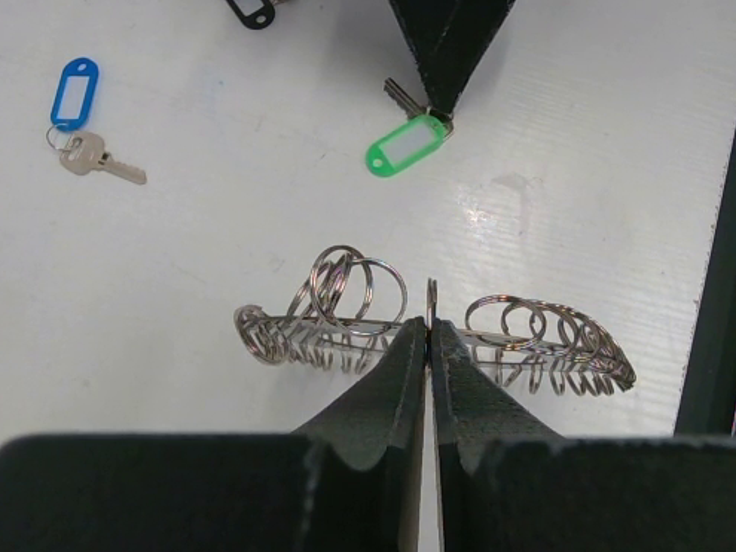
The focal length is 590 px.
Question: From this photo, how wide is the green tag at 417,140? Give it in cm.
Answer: 2.2

